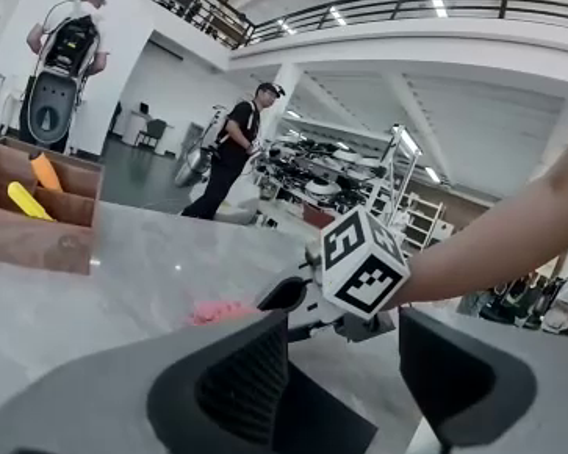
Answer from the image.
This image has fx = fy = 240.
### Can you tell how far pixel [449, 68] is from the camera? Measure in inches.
55.1 in

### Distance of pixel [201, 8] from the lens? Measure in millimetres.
3654 mm

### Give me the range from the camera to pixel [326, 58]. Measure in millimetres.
2426 mm

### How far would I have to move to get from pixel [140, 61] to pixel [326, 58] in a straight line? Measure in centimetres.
397.0 cm

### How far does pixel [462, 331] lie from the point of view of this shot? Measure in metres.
0.068 m

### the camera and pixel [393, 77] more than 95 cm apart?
Yes

